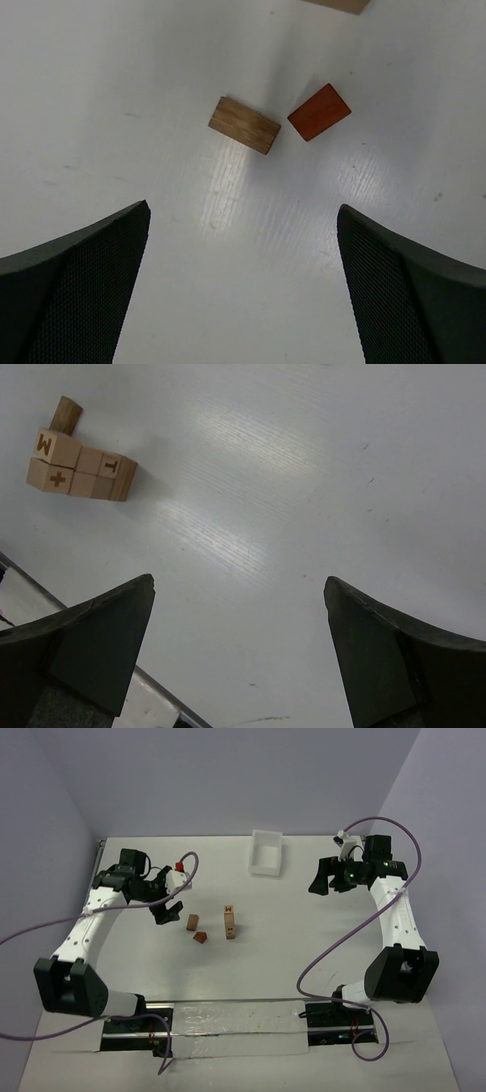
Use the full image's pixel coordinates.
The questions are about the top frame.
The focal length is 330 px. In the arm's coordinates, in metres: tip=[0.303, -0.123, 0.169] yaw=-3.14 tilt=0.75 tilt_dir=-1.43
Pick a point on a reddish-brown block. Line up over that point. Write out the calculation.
Reddish-brown block: at (321, 112)
Going straight down, the gripper lands at: (271, 166)
Offset right in the picture: about 0.042 m
Offset up in the picture: about 0.050 m
Picture right, in the arm's axes = (cos(yaw), sin(yaw)) = (cos(-3.14), sin(-3.14)) = (-1.000, -0.002)
Picture up, in the arm's axes = (-sin(yaw), cos(yaw)) = (0.002, -1.000)
Move = offset right * picture right + offset up * picture up = 0.042 * (-1.000, -0.002) + 0.050 * (0.002, -1.000) = (-0.042, -0.050) m
New position = tip + move = (0.303, -0.123) + (-0.042, -0.050) = (0.261, -0.173) m
Length of the move = sqrt((-0.042)^2 + (-0.050)^2) = 0.065 m
Lined up before moving (within 0.02 m)? 0.065 >= 0.02, so no
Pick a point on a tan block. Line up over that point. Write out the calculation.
Tan block: at (245, 126)
Going straight down, the gripper lands at: (271, 166)
Offset right in the picture: about -0.022 m
Offset up in the picture: about 0.037 m
Picture right, in the arm's axes = (cos(yaw), sin(yaw)) = (cos(-3.14), sin(-3.14)) = (-1.000, -0.002)
Picture up, in the arm's axes = (-sin(yaw), cos(yaw)) = (0.002, -1.000)
Move = offset right * picture right + offset up * picture up = -0.022 * (-1.000, -0.002) + 0.037 * (0.002, -1.000) = (0.022, -0.037) m
New position = tip + move = (0.303, -0.123) + (0.022, -0.037) = (0.325, -0.160) m
Length of the move = sqrt(0.022^2 + (-0.037)^2) = 0.043 m
Lined up before moving (within 0.02 m)? 0.043 >= 0.02, so no
